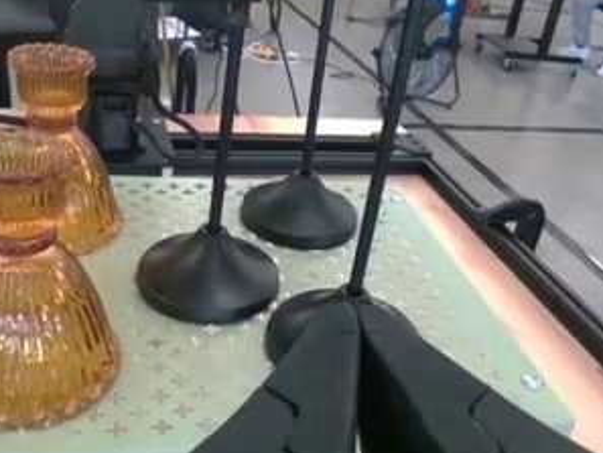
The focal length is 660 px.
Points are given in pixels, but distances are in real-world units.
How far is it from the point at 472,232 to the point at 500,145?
3086 mm

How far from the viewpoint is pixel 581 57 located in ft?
16.964

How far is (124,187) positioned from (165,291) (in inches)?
4.46

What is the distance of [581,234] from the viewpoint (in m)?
2.835

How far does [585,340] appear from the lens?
0.547 meters

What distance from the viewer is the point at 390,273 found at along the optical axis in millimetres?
347

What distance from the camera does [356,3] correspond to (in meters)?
5.374

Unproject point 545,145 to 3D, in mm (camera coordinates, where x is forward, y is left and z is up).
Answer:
(3707, -1367, 456)

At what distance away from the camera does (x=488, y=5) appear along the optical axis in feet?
17.900

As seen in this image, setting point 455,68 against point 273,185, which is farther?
point 455,68

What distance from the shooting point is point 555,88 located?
15.390 ft

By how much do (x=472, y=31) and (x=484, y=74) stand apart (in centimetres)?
79.2

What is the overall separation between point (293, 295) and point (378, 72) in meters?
3.778

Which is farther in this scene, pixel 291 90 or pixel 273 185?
pixel 291 90

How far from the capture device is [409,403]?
0.070 metres

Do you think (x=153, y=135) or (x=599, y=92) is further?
(x=599, y=92)

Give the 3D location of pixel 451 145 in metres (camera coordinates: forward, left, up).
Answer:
(3.513, -0.797, 0.432)
